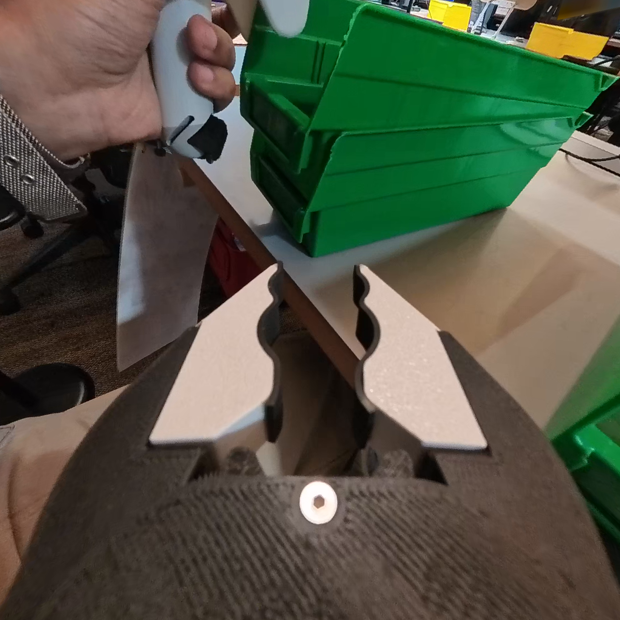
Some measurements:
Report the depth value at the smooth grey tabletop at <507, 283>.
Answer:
About 10.1 in.
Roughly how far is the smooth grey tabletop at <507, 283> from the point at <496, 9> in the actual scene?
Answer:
About 86.9 in.
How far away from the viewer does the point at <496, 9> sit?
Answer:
About 59.4 in.
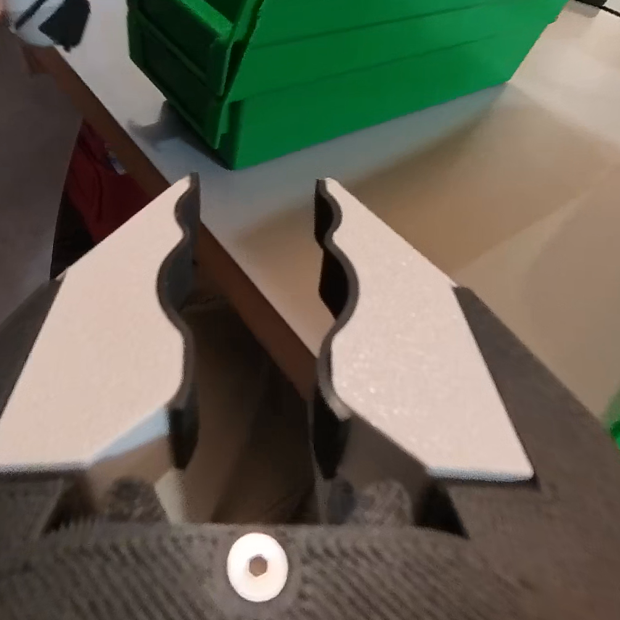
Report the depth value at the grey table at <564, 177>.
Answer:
About 12.7 in.
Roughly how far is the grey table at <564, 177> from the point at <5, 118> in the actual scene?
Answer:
About 24.5 in.
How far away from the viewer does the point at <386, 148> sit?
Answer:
About 11.9 in.
